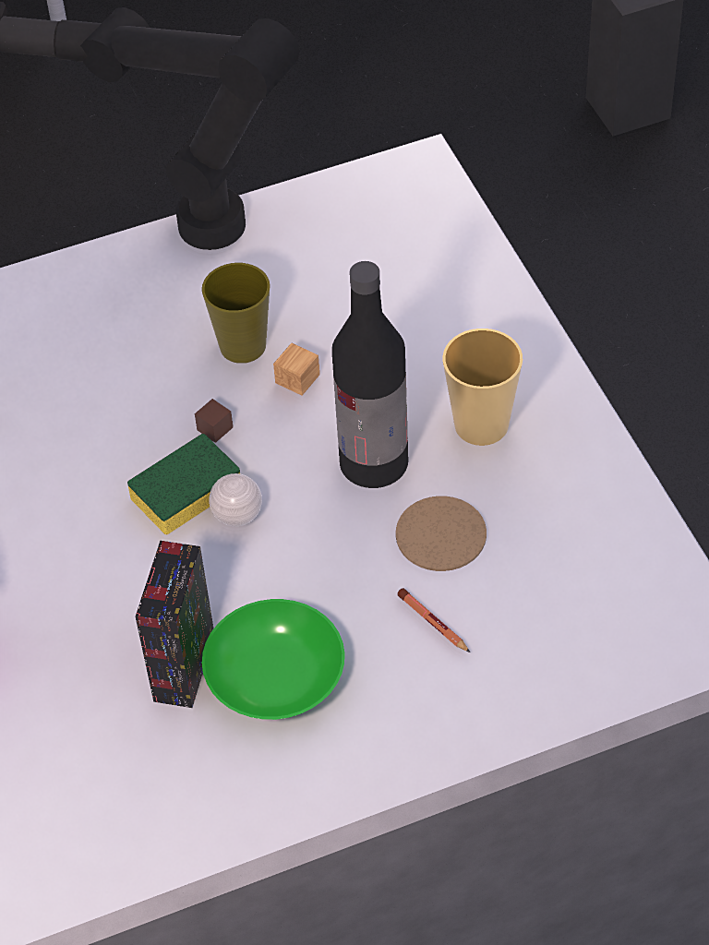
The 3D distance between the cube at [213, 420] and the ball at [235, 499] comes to 0.13 m.
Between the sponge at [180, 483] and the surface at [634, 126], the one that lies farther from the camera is the surface at [634, 126].
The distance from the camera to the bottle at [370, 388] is 2.13 m.
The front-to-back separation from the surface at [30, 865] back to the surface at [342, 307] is 0.43 m.
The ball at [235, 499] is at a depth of 2.20 m.
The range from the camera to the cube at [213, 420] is 2.30 m.
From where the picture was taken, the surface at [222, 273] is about 2.35 m away.
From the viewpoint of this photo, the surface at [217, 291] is 2.36 m away.
